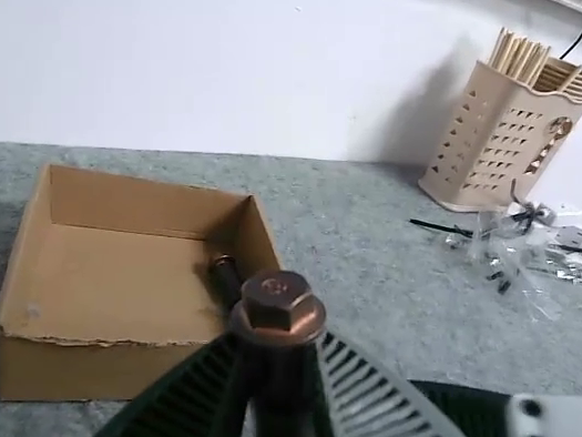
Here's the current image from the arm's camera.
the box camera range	0.324 m
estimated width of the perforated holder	0.133 m
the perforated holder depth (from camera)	0.575 m
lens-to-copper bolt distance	0.112 m
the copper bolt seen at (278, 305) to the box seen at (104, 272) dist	0.242 m
